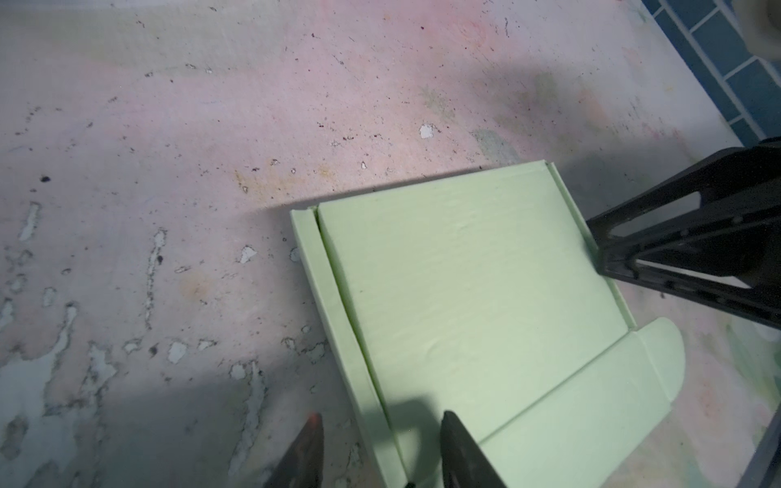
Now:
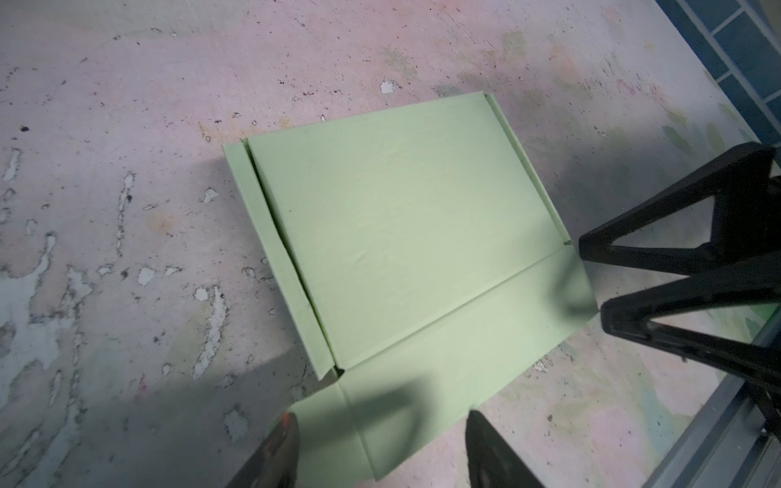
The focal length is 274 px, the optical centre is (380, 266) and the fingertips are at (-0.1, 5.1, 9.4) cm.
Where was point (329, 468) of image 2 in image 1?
out of view
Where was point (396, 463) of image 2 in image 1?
out of view
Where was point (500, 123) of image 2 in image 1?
[562, 194]
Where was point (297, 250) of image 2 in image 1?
[367, 336]
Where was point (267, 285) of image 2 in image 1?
[308, 358]
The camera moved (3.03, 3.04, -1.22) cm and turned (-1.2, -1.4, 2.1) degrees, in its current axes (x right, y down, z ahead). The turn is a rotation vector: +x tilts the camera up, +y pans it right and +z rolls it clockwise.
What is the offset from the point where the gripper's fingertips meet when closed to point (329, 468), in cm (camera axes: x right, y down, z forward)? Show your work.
In image 1: out of view, so can't triangulate
Estimated depth ~ 9.9 cm
Right of the camera ~ -1.8 cm
Down from the camera ~ 6.8 cm
From the fingertips = (right, down, depth) - fingertips = (-1.8, 6.8, 9.9) - (-0.1, 5.1, 9.4) = (-1.7, 1.7, 0.5) cm
Between the fingers? maybe
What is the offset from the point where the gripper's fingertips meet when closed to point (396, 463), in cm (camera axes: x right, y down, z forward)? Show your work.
In image 1: out of view, so can't triangulate
Estimated depth ~ 10.6 cm
Right of the camera ~ 0.7 cm
Down from the camera ~ 7.1 cm
From the fingertips = (right, down, depth) - fingertips = (0.7, 7.1, 10.6) - (-0.1, 5.1, 9.4) = (0.8, 2.0, 1.2) cm
Between the fingers? no
